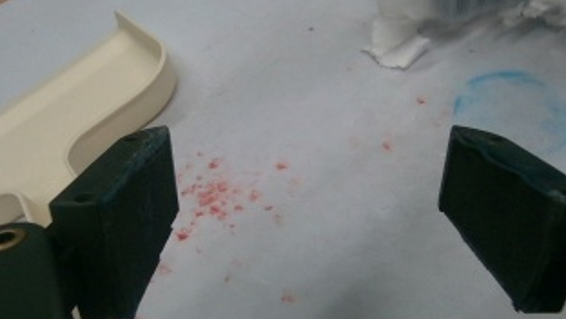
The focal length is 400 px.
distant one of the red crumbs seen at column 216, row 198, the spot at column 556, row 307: the red crumbs seen at column 216, row 198
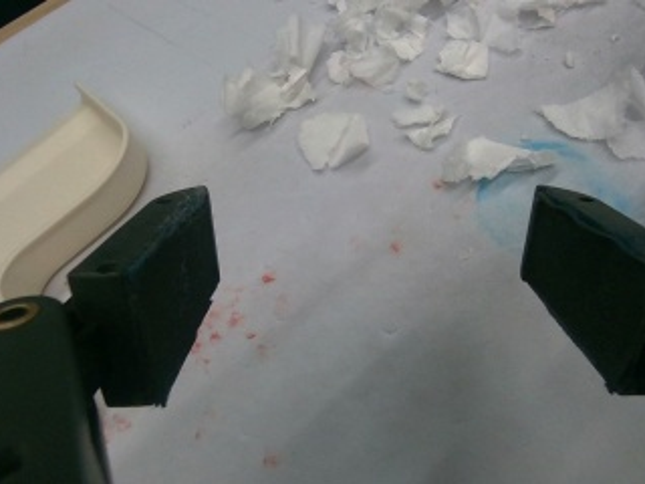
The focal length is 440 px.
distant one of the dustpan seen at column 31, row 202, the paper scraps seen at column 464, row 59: the dustpan
